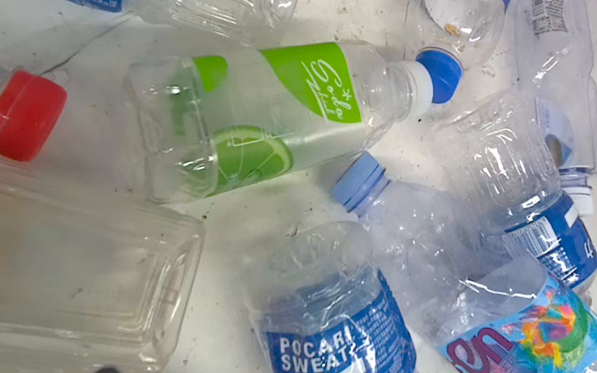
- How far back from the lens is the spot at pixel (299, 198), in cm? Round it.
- About 28 cm.
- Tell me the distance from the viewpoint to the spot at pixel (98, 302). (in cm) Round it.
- About 18 cm.
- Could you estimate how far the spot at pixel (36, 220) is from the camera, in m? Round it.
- About 0.18 m.
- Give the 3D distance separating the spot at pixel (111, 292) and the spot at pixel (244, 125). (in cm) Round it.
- About 7 cm.
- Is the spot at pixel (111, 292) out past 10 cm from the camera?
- Yes.
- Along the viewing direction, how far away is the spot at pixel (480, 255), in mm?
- About 258 mm.
